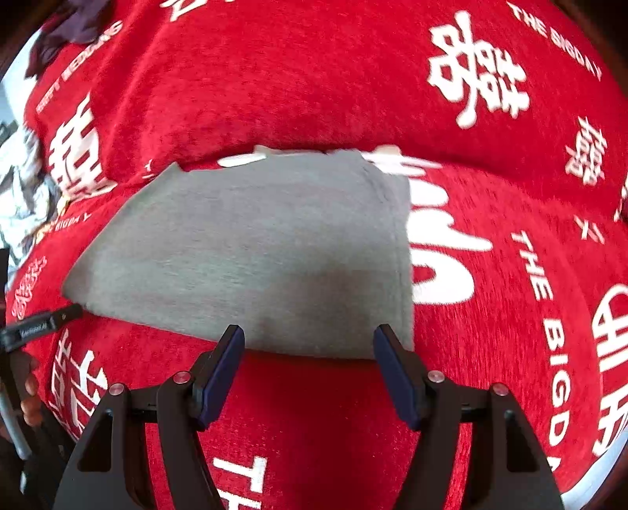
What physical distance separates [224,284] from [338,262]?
0.095 metres

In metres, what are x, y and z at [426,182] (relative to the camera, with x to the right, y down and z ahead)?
(0.152, -0.110, 0.277)

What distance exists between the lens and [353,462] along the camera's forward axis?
0.106m

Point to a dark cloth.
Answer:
(74,23)

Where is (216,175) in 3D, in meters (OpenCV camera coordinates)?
(-0.138, -0.133, 0.320)

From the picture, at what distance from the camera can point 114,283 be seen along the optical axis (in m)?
0.206

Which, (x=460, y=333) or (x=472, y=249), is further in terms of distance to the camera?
(x=472, y=249)

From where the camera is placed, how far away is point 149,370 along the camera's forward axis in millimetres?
151

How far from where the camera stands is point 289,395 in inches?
5.36

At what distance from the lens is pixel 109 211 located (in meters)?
0.367

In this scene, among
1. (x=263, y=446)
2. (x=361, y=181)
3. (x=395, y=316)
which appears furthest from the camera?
(x=361, y=181)

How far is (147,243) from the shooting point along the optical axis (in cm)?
23.7

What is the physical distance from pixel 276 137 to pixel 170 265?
8.97 inches

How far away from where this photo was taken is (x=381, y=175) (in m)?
0.265

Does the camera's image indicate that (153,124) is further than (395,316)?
Yes

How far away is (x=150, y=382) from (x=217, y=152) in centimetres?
34.0

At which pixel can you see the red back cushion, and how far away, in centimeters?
(314, 79), 24.4 centimeters

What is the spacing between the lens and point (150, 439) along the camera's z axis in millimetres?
115

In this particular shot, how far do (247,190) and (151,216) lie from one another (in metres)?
0.142
